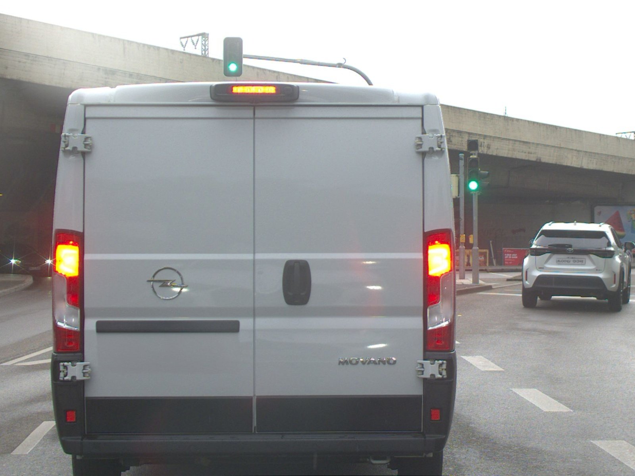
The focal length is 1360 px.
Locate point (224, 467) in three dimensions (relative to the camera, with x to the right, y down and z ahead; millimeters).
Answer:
(-474, 1156, 6902)

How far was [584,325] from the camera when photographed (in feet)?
66.6

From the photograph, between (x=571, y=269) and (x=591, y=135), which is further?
(x=591, y=135)

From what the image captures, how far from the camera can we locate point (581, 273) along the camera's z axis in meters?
23.5

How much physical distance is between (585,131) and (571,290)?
132 feet

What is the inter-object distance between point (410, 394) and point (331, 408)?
15.5 inches

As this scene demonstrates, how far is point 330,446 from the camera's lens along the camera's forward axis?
660cm

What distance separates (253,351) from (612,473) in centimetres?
294

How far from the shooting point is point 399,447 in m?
6.61

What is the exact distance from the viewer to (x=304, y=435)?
6.71 metres

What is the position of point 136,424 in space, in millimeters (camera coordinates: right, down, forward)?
(-874, 895, 6579)

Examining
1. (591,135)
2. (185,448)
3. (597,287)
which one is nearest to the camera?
(185,448)

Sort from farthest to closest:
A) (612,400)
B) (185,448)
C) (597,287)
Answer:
(597,287) → (612,400) → (185,448)

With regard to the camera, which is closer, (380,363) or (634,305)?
(380,363)

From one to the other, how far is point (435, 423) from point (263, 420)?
0.88 metres

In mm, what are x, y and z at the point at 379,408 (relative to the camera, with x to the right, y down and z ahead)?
(304, 829, 6657)

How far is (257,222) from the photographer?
6.68m

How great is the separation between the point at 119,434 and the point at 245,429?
610 millimetres

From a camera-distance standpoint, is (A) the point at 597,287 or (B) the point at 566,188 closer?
(A) the point at 597,287

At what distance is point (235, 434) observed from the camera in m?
6.63

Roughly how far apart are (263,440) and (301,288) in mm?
770

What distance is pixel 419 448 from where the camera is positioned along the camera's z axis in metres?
6.63

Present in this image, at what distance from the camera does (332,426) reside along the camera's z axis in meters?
6.70
